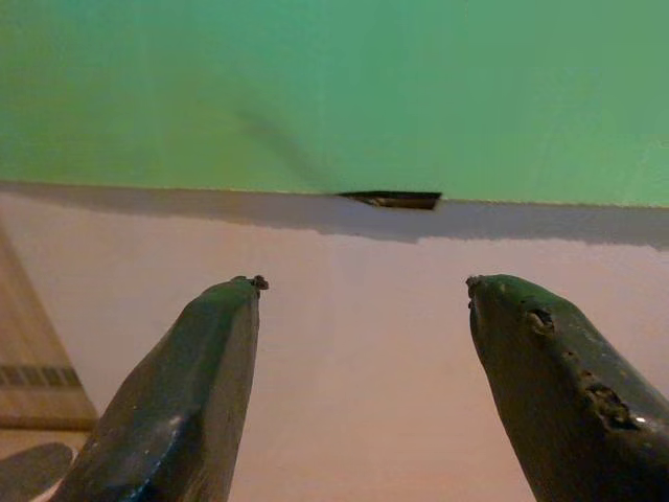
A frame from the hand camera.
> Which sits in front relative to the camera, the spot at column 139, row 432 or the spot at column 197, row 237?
The spot at column 139, row 432 is closer.
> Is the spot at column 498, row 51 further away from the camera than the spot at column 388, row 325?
nope
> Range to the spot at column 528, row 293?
I'd say 3.1 inches.
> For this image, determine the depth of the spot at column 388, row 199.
Roughly 12.9 inches from the viewpoint.
